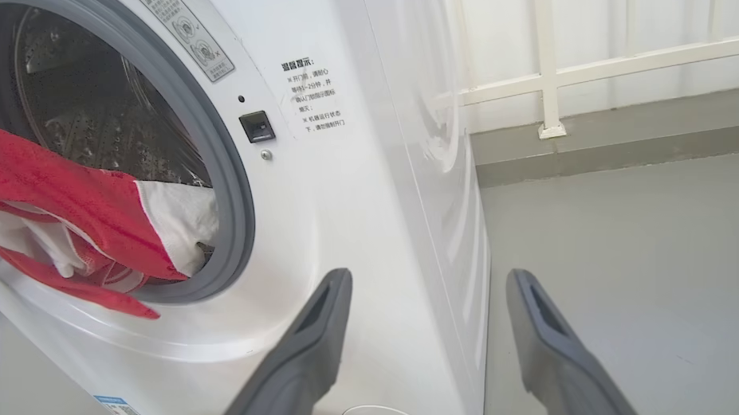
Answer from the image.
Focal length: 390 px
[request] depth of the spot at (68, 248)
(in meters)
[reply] roughly 0.365 meters
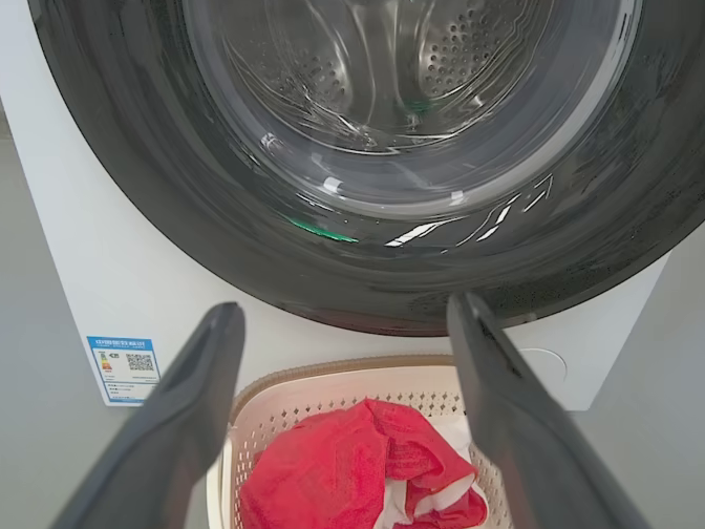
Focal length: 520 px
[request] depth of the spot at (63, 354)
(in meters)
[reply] roughly 0.628 meters
